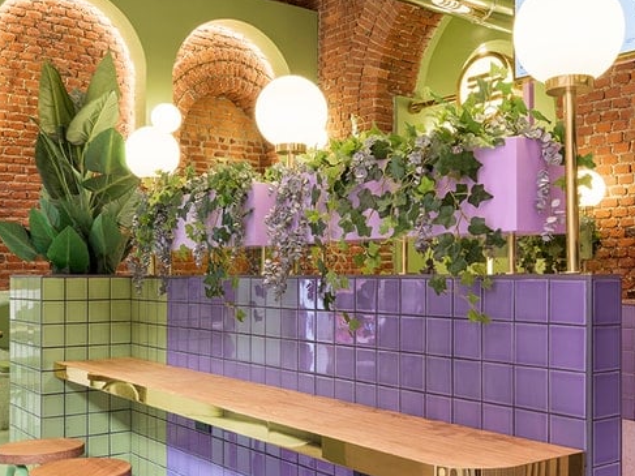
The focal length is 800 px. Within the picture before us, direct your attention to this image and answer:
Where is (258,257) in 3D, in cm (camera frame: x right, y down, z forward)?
(-21, 7, 289)

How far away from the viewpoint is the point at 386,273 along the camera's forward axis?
2.39 meters

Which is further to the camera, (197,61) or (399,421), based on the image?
(197,61)

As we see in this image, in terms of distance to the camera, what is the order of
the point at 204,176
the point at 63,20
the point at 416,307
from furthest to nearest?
the point at 63,20 → the point at 204,176 → the point at 416,307

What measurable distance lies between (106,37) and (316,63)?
206 centimetres

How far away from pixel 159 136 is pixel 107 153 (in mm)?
358

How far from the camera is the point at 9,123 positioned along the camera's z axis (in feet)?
21.1

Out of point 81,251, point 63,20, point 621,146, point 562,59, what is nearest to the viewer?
point 562,59

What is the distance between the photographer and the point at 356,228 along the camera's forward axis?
7.37 ft

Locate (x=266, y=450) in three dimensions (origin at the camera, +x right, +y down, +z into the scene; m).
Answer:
(-0.18, 0.76, 2.83)

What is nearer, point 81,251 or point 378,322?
point 378,322

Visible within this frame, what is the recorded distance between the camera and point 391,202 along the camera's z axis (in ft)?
6.87

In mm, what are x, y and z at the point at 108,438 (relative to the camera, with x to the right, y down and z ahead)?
(-944, 910, 3598)

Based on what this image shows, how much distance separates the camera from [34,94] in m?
6.59

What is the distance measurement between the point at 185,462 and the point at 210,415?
111 cm

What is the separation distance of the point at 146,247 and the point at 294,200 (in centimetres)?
115

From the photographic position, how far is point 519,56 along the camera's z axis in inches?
76.2

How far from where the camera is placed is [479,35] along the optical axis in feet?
27.2

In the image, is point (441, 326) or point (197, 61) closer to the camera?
point (441, 326)

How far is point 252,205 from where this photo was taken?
9.06 feet

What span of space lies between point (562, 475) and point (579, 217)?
611 mm

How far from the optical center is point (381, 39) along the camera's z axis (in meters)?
7.21

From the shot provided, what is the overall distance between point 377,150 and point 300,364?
32.3 inches
